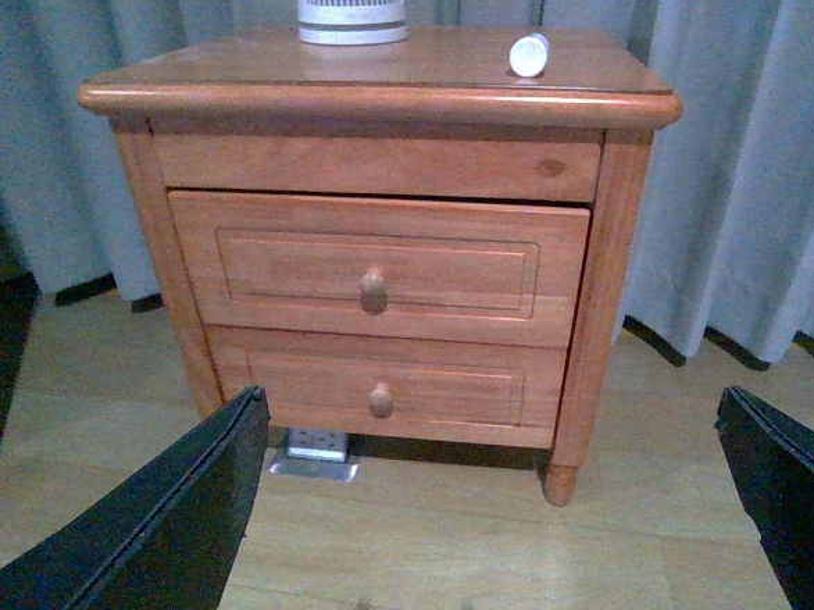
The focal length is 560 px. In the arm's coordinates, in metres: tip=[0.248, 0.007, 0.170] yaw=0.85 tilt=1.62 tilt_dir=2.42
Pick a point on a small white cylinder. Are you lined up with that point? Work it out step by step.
Small white cylinder: at (529, 56)
Where the gripper would land if lowered vertically: below the image
Error right in the image ≈ 0.057 m
Error up in the image ≈ 0.388 m
Image right, in the arm's axes = (cos(yaw), sin(yaw)) = (cos(0.85), sin(0.85)) = (0.660, 0.751)
Image up, in the arm's axes = (-sin(yaw), cos(yaw)) = (-0.751, 0.660)
Move = error right × image right + error up × image up = 0.057 × (0.660, 0.751) + 0.388 × (-0.751, 0.660) = (-0.254, 0.299) m
Goal = tip + move = (0.248, 0.007) + (-0.254, 0.299) = (-0.006, 0.306) m
Distance to move = √((-0.254)² + 0.299²) = 0.392 m
Lined up (within 0.02 m)? 0.392 ≥ 0.02, so no
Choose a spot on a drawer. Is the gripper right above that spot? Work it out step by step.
Drawer: at (374, 270)
Where the gripper would land if lowered vertically: below the image
Error right in the image ≈ -0.079 m
Error up in the image ≈ 0.378 m
Image right, in the arm's axes = (cos(yaw), sin(yaw)) = (cos(0.85), sin(0.85)) = (0.660, 0.751)
Image up, in the arm's axes = (-sin(yaw), cos(yaw)) = (-0.751, 0.660)
Move = error right × image right + error up × image up = -0.079 × (0.660, 0.751) + 0.378 × (-0.751, 0.660) = (-0.336, 0.190) m
Goal = tip + move = (0.248, 0.007) + (-0.336, 0.190) = (-0.088, 0.197) m
Distance to move = √((-0.336)² + 0.190²) = 0.386 m
Lined up (within 0.02 m)? 0.386 ≥ 0.02, so no
